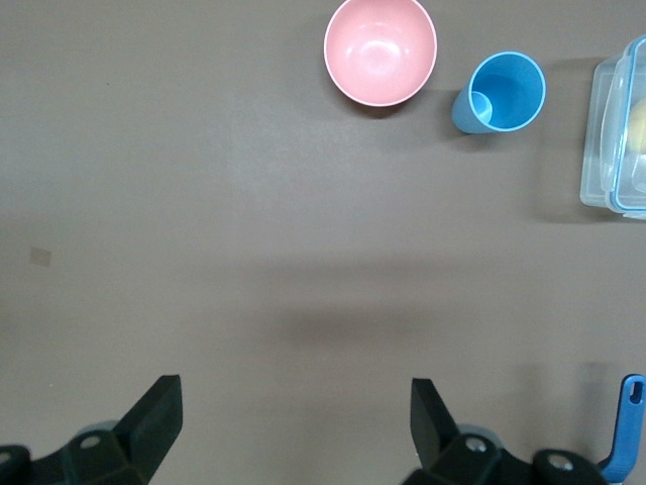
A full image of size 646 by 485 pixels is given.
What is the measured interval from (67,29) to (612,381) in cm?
91.3

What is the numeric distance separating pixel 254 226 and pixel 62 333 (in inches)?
12.95

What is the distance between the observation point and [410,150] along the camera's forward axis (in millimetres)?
533

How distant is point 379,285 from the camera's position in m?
0.56

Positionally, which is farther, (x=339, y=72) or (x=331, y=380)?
(x=331, y=380)

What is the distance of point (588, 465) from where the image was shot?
0.10m

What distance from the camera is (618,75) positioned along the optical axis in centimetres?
45.5

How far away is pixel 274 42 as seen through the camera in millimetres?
517

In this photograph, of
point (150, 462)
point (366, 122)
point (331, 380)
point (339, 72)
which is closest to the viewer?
point (150, 462)

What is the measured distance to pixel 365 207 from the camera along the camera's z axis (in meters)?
0.54

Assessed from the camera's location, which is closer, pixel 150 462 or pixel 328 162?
pixel 150 462

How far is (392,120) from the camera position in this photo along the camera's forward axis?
52.8cm

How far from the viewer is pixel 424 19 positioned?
46.3 centimetres

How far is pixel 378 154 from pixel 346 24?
16.4cm

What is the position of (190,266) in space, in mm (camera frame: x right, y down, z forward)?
(-192, 31, 554)

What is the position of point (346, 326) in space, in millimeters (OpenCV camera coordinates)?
(30, 119, 564)

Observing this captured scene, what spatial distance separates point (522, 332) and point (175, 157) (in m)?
0.55
